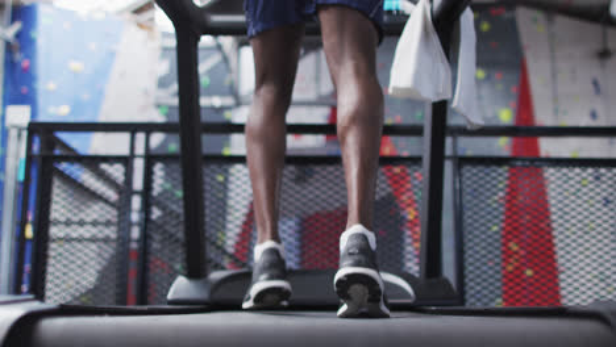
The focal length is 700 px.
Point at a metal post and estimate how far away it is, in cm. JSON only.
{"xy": [191, 151], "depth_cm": 199.6}
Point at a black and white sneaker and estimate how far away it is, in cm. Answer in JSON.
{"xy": [359, 276], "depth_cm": 143.3}
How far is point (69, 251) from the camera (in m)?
2.47
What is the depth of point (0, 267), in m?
2.38
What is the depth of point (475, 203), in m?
2.52
